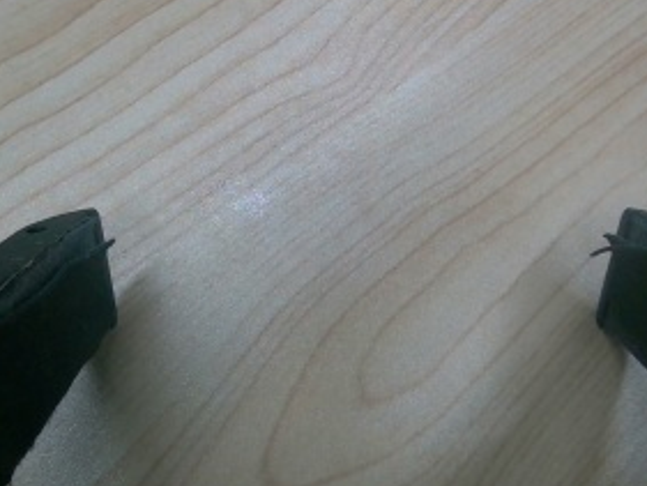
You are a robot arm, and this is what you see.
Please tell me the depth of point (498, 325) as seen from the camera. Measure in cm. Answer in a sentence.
The camera is separated from point (498, 325) by 9.6 cm.
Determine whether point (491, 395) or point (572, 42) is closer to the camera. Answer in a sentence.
In the comparison between point (491, 395) and point (572, 42), the closer to the camera is point (491, 395).
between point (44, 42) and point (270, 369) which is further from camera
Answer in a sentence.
For point (44, 42) versus point (270, 369), the deeper object is point (44, 42).
